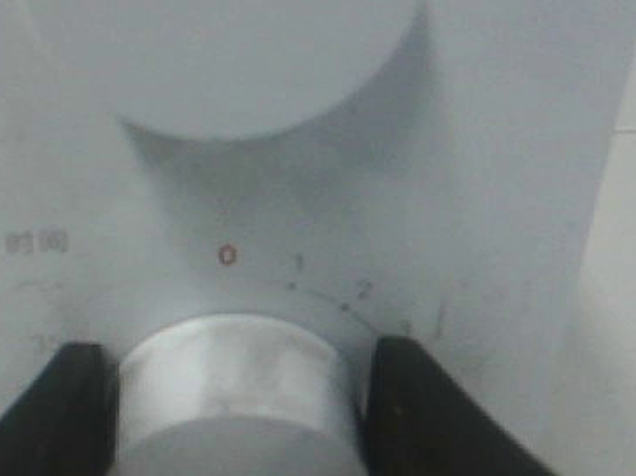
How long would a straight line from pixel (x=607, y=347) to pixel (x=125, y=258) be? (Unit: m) 0.233
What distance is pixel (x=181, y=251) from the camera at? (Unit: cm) 11.2
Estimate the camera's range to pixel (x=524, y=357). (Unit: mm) 131
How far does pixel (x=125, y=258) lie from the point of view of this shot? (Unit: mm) 112
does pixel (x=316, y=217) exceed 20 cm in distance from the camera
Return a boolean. False
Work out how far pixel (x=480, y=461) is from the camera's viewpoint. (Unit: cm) 9.1
